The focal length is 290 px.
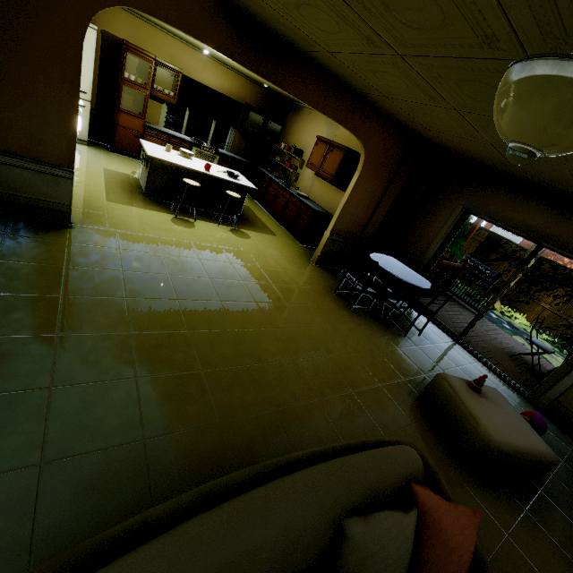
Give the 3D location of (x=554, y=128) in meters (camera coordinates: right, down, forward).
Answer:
(0.96, -0.57, 1.03)

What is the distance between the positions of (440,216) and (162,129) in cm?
677

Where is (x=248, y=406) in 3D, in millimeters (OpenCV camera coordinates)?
(-313, 983, 2355)

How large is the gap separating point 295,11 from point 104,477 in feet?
11.8

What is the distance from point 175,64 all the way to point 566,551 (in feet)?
33.3

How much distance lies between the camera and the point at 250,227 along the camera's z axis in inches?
244

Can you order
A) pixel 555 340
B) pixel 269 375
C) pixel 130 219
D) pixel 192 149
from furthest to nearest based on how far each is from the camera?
pixel 555 340 → pixel 192 149 → pixel 130 219 → pixel 269 375

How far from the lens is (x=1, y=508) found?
4.39ft

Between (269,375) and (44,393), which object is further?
(269,375)

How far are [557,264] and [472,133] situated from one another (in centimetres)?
1089

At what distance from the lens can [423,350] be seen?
4531 mm

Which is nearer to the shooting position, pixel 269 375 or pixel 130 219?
pixel 269 375

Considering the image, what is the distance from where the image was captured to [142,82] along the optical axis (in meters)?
6.50

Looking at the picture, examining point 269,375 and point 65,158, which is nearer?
point 269,375

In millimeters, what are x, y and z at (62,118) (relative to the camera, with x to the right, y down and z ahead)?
(-2275, -1703, 2906)

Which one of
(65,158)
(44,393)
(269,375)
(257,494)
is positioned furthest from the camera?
(65,158)

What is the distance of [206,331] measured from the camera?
2.90m

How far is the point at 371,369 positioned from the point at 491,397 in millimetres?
1386

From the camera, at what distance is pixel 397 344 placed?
14.3 feet

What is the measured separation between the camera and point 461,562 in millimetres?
1250

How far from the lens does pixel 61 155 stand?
307 centimetres

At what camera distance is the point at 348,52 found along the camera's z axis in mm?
2707

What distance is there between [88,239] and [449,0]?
12.7ft
